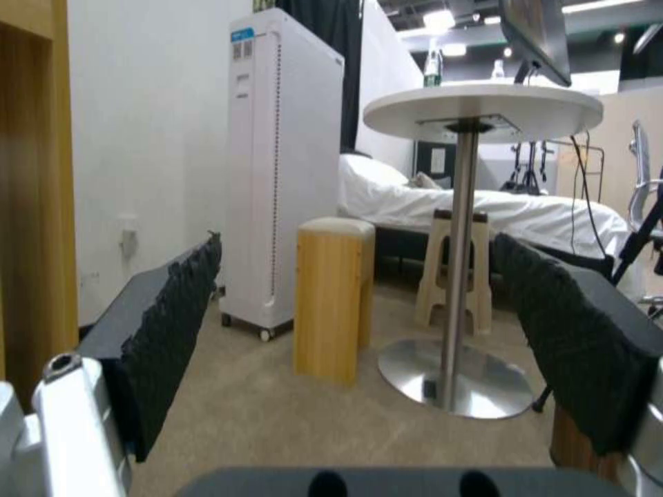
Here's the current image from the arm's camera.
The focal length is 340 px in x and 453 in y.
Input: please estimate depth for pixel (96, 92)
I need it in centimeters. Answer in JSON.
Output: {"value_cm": 131.9}
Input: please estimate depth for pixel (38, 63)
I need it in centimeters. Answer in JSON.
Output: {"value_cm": 64.2}
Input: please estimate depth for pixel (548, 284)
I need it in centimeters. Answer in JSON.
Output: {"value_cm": 9.9}
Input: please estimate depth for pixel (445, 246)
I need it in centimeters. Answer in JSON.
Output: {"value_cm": 184.7}
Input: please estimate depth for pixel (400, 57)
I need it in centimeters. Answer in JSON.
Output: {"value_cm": 433.1}
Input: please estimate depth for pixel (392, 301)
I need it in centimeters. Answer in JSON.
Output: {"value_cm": 211.7}
